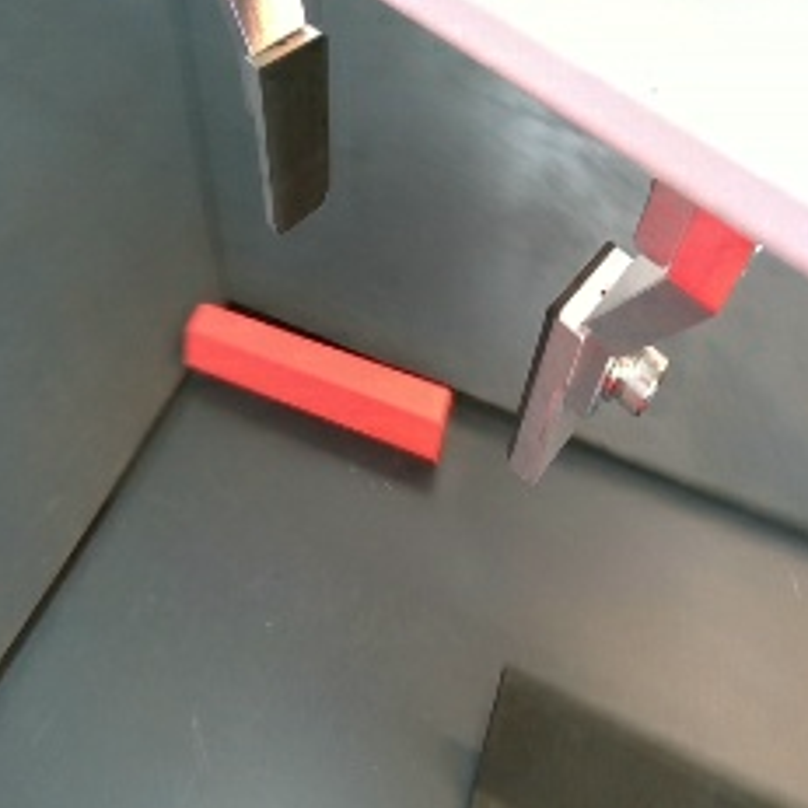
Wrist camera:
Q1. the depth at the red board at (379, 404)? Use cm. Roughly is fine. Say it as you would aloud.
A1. Twenty-nine centimetres.

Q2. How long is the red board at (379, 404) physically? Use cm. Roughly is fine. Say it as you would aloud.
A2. Fifteen centimetres.

